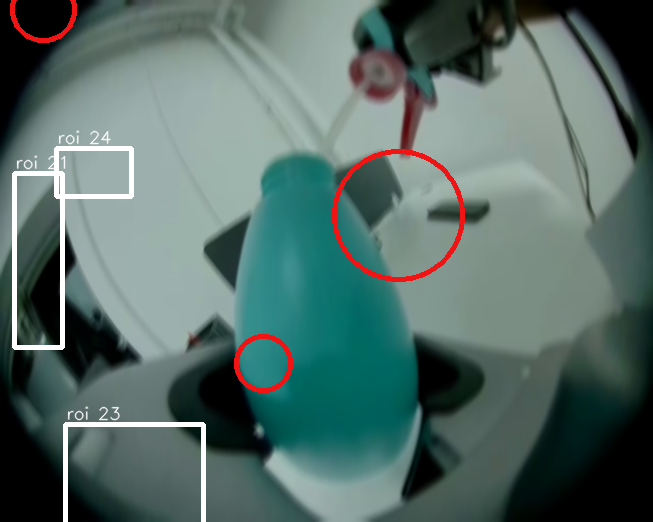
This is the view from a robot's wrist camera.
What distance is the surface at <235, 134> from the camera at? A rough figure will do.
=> around 502 millimetres
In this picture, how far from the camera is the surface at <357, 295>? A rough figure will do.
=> around 60 millimetres
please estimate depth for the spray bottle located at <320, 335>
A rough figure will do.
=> around 54 millimetres
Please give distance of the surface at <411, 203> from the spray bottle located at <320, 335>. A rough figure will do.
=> around 690 millimetres
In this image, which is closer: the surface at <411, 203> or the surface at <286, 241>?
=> the surface at <286, 241>
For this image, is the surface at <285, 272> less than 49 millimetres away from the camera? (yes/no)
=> no
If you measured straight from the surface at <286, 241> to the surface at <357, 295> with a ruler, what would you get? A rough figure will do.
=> around 38 millimetres
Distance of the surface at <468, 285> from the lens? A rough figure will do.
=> around 169 millimetres
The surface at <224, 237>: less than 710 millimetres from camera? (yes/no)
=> yes
